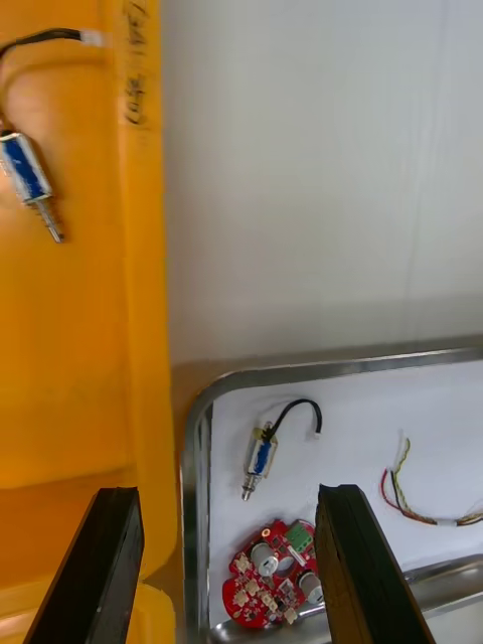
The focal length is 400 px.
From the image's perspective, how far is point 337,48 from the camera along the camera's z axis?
22.5cm

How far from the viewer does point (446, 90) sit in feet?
0.825

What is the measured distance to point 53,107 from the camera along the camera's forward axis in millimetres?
191

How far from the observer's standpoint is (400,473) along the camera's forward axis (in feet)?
1.073

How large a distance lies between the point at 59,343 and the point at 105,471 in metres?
0.090

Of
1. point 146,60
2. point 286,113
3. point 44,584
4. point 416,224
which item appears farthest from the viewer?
point 416,224

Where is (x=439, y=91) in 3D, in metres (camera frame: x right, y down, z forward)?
(0.133, -0.142, 0.250)

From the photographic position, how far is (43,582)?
0.185 metres

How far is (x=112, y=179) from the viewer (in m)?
0.206

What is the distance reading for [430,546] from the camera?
0.365 m

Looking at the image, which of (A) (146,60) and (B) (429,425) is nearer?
(A) (146,60)

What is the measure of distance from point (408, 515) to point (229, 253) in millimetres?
285

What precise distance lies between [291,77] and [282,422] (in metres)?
0.217

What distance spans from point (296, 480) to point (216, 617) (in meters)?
0.127

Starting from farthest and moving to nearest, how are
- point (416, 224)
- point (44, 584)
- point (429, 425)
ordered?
point (429, 425) → point (416, 224) → point (44, 584)

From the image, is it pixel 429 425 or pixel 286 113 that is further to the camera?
pixel 429 425

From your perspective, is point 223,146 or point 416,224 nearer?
point 223,146

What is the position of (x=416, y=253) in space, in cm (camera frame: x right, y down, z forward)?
(12.9, -4.2, 27.7)

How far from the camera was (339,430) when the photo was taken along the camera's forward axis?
0.295m

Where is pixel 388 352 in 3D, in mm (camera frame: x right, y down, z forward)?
(116, 30, 293)

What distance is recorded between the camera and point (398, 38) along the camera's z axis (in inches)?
9.21

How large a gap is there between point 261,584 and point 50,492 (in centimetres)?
17.6

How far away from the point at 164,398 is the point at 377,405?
18.9 centimetres
